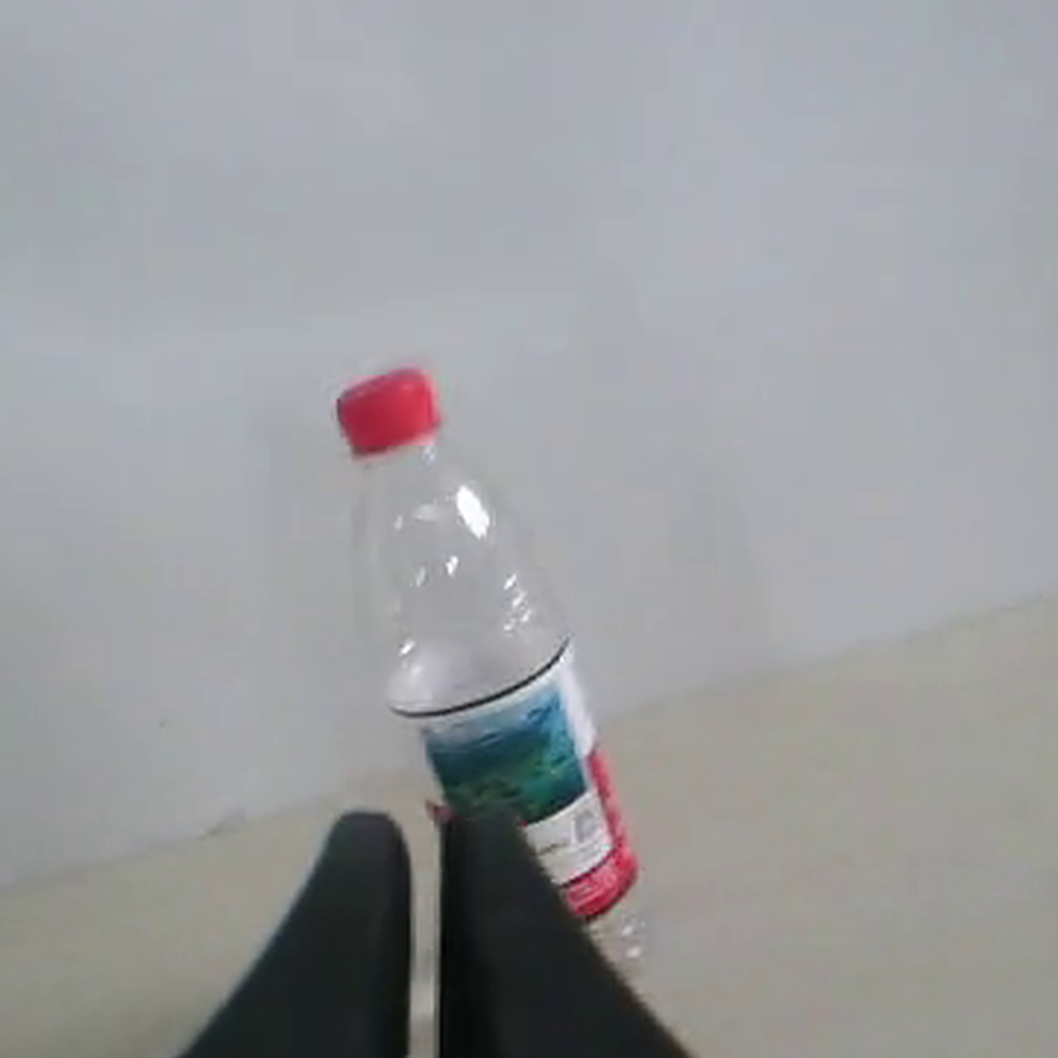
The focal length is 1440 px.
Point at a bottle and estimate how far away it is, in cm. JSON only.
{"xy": [455, 599], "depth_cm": 47.2}
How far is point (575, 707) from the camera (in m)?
0.496
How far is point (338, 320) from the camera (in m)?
0.645
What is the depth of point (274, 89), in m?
0.611
